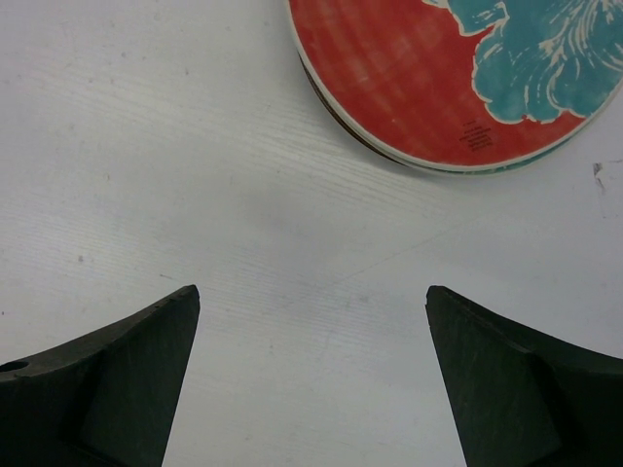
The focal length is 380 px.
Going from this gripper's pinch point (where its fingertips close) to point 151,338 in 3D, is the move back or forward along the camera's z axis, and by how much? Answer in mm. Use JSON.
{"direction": "back", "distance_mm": 42}

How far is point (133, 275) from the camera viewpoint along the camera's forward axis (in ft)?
0.928

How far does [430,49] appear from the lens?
22.8 cm

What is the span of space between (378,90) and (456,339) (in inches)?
6.28

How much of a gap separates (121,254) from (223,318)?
0.089m

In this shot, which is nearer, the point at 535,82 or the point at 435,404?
the point at 535,82

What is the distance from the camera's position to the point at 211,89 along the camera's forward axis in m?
0.267

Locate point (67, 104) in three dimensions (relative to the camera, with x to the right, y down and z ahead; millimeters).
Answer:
(-173, -91, 263)

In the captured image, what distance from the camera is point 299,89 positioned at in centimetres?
27.0

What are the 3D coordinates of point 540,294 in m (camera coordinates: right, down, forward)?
(0.179, 0.046, 0.303)

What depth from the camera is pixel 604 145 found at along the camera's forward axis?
0.946ft

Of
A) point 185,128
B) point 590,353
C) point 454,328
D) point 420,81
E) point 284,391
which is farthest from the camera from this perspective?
point 284,391

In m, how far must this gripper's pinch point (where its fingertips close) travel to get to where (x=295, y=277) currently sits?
0.142

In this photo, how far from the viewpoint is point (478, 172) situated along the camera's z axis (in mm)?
240

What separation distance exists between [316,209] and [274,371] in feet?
0.430

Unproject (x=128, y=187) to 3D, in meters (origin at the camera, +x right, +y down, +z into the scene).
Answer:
(-0.135, -0.035, 0.273)

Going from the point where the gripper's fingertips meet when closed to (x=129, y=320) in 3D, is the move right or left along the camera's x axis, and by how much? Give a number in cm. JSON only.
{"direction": "left", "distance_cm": 5.1}

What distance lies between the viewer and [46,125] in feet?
0.866

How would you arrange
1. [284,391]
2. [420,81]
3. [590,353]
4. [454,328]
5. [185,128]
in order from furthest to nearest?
[284,391] > [185,128] > [420,81] > [454,328] > [590,353]

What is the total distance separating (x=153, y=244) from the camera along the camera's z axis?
280 mm

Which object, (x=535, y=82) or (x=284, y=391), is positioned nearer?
(x=535, y=82)

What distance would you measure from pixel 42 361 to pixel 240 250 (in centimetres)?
20.7

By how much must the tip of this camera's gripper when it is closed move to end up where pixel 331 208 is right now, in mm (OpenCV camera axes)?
(13, -44, 135)

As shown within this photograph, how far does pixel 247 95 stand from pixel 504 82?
168mm

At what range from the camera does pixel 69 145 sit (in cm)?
26.7

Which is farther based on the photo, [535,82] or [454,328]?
[535,82]

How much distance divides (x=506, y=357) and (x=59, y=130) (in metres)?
0.303
